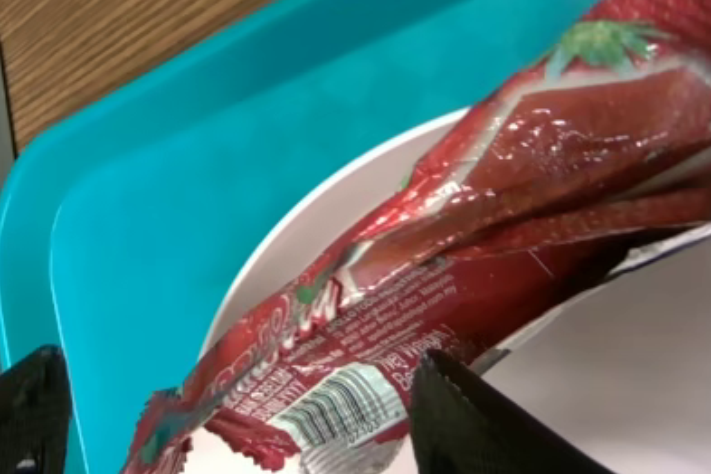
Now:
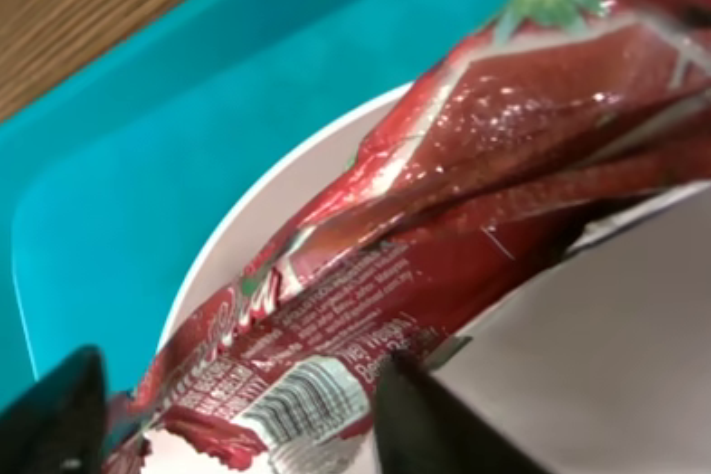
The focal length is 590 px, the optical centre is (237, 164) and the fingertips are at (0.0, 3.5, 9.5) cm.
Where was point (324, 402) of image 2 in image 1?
[360, 407]
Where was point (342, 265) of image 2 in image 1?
[402, 279]
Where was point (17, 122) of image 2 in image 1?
[61, 129]
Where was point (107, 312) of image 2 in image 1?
[144, 316]
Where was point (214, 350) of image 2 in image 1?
[274, 352]
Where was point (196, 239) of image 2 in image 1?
[238, 251]
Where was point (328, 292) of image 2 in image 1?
[373, 302]
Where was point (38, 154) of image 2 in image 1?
[82, 160]
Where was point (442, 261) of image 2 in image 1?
[485, 278]
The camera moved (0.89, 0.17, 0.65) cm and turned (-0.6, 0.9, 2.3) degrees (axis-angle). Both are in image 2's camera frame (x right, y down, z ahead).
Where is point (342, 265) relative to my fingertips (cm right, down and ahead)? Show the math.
Match in image 1: (402, 279)
Lens distortion: small
Without the rotation = (402, 279) rotated by (0.6, -0.9, -2.3) degrees = (396, 266)
Parallax in x = 396 - 342 = 54 px
Pixels from centre = 396 - 237 = 159 px
Depth = (focal length · move right - pixels from centre · move ahead) / parallax = (590 · 0.89 - 159 · 0.65) / 54 = (525.1 - 103.35) / 54 = 421.75 / 54 = 7.8 cm
Right of the camera = (x - centre x) · depth / focal length = (342 - 237) · 7.8 / 590 = 1.4 cm
Down from the camera = (y - centre y) · depth / focal length = (265 - 164) · 7.8 / 590 = 1.3 cm
Offset = (right, down, depth) - fingertips = (1.4, 1.3, 7.8) - (0.0, 3.5, 9.5) = (1.4, -2.2, -1.7) cm
Between the fingers? no
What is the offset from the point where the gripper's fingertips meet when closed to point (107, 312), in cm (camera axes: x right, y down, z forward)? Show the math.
Match in image 1: (144, 316)
Lens distortion: small
Without the rotation = (144, 316) rotated by (0.6, -0.9, -2.3) degrees = (141, 314)
Parallax in x = 141 - 107 = 34 px
Pixels from centre = 141 - 237 = -96 px
Depth = (focal length · move right - pixels from centre · move ahead) / parallax = (590 · 0.89 - (-96) · 0.65) / 34 = (525.1 - (-62.4)) / 34 = 587.5 / 34 = 17.3 cm
Right of the camera = (x - centre x) · depth / focal length = (107 - 237) · 17.3 / 590 = -3.8 cm
Down from the camera = (y - centre y) · depth / focal length = (312 - 164) · 17.3 / 590 = 4.3 cm
Offset = (right, down, depth) - fingertips = (-3.8, 4.3, 17.3) - (0.0, 3.5, 9.5) = (-3.8, 0.8, 7.8) cm
Between the fingers? no
